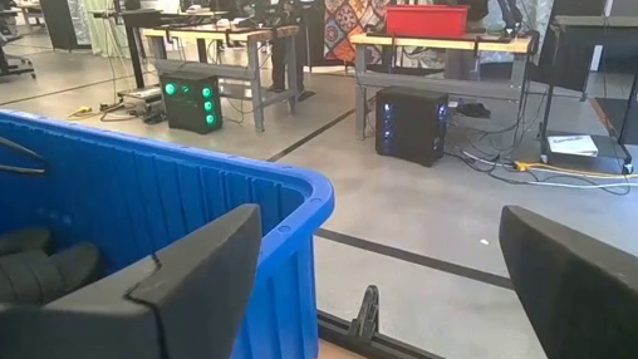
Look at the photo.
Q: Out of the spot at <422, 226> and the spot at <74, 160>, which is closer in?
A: The spot at <74, 160>.
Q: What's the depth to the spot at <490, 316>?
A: Approx. 5.2 feet.
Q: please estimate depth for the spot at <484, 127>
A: Approx. 9.8 feet.
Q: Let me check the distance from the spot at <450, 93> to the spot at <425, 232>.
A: Approx. 3.8 feet.
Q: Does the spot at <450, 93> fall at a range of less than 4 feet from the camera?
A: No.
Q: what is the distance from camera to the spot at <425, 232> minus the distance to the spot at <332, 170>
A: Approx. -2.5 feet.
